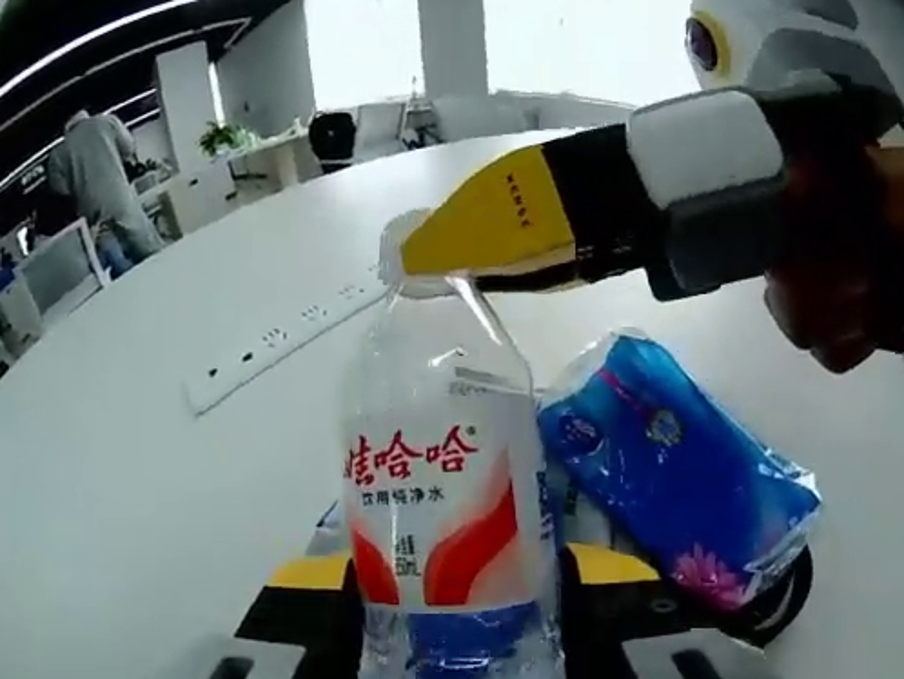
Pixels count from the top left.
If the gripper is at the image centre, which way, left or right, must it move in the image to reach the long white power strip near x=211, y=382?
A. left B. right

A. left

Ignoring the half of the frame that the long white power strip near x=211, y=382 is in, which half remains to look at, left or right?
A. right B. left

A. right

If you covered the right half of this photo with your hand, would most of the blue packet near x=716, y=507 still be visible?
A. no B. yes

A. no

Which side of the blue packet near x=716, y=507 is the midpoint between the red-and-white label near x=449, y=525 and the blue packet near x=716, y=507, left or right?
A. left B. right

A. left

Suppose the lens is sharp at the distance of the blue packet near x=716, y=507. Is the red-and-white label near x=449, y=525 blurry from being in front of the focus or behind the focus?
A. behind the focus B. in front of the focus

B. in front of the focus

